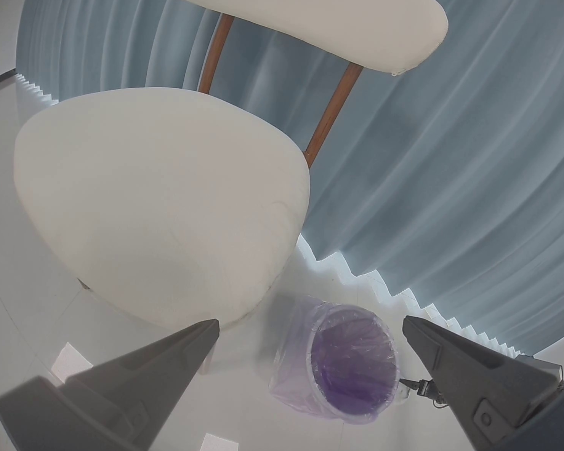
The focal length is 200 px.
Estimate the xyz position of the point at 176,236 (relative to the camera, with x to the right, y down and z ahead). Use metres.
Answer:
(-0.076, 0.008, 0.134)

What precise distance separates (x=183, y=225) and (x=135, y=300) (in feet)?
0.203

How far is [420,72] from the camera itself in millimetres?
333

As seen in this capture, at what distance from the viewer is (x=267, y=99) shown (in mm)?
458

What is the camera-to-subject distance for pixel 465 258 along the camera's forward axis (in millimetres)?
590

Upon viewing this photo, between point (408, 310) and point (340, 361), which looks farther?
point (408, 310)

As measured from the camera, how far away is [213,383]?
38.5 cm

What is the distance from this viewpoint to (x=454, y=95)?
0.931ft

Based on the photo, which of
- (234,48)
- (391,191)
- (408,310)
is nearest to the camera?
(234,48)

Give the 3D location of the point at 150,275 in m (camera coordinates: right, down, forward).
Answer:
(-0.084, 0.032, 0.113)

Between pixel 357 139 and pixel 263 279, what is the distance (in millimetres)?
533

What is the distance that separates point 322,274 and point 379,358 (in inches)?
15.82

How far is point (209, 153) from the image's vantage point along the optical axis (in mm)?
211

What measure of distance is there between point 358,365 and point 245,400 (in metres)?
0.288

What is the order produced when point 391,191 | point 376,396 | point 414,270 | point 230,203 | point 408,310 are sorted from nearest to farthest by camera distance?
point 230,203
point 376,396
point 391,191
point 414,270
point 408,310

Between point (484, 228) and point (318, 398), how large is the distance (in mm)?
669

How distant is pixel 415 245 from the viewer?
0.653 m

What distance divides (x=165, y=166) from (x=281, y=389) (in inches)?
16.31

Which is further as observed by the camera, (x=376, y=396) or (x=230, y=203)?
(x=376, y=396)

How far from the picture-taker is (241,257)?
0.144 metres

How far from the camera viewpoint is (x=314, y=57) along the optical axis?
41.6 centimetres

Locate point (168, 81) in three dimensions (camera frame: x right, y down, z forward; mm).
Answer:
(-390, -470, 522)

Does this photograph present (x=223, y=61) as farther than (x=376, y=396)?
Yes
